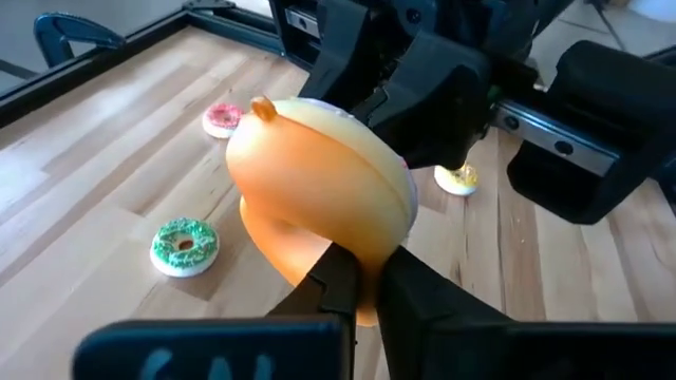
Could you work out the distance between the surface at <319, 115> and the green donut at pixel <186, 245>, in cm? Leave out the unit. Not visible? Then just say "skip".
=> 22.7
